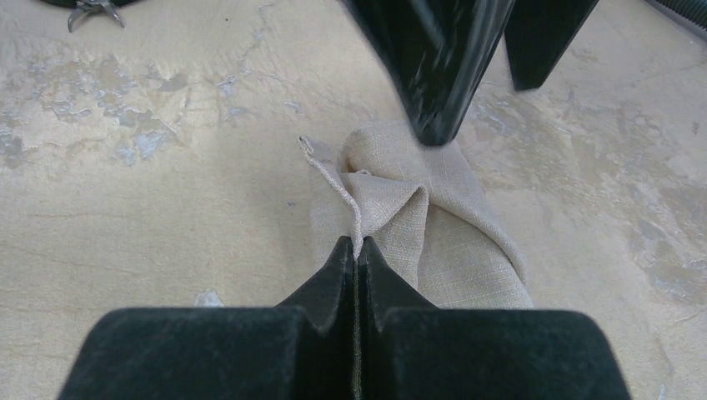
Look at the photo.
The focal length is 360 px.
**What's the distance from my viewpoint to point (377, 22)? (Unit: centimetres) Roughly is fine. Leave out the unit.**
11

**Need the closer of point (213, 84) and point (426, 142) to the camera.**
point (426, 142)

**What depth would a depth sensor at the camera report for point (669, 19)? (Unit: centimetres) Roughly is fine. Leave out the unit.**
32

